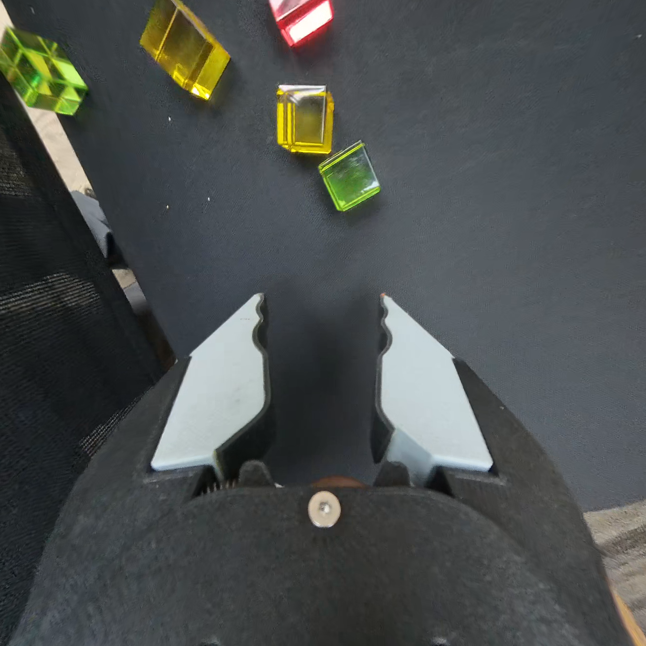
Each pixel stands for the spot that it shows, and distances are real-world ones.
how far between the spot at pixel [622, 508] and the spot at pixel [506, 269]
~1226 mm

The spot at pixel [238, 446] from the spot at pixel [155, 519], distance?
~20 mm

How far does the camera sit from the spot at pixel [82, 460]?
~139 mm

Depth to the spot at pixel [155, 519], please.
~52 mm

Which sits in front relative to the camera, the spot at pixel [238, 446] or the spot at pixel [506, 269]?
the spot at pixel [238, 446]

